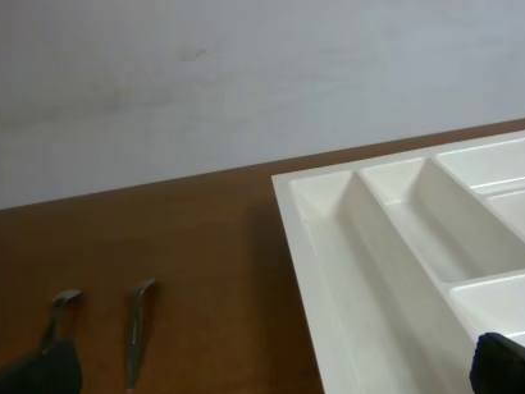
To grasp the white cutlery tray seen at <510, 234>, the jaws have to slide right.
In the gripper's forward direction, the gap from the tips to the white cutlery tray seen at <510, 234> measures 20.7 centimetres.
